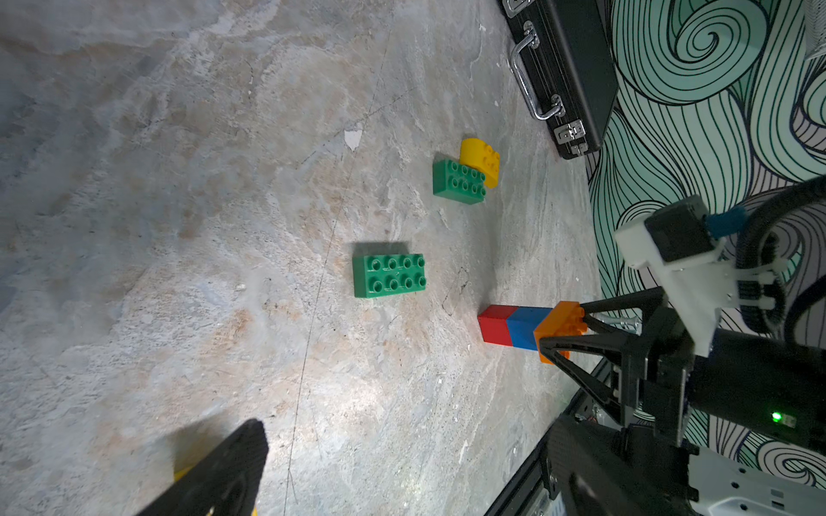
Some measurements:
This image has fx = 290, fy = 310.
For a straight-on approach to the yellow round-topped brick at 480,161, shift the end effector 8 centimeters to the right and 4 centimeters up.
Projected onto the approach axis, the distance from the fingertips to the yellow round-topped brick at 480,161 comes to 29 centimeters.
